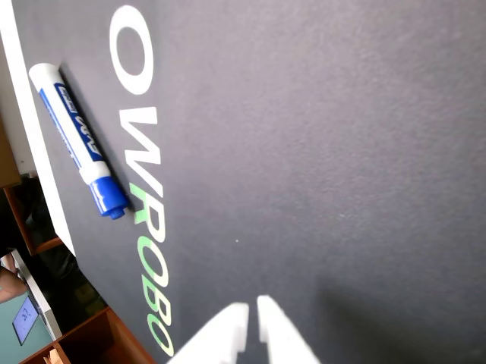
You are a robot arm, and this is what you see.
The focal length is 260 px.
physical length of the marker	11.9 cm
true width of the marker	1.7 cm
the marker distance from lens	17.4 cm
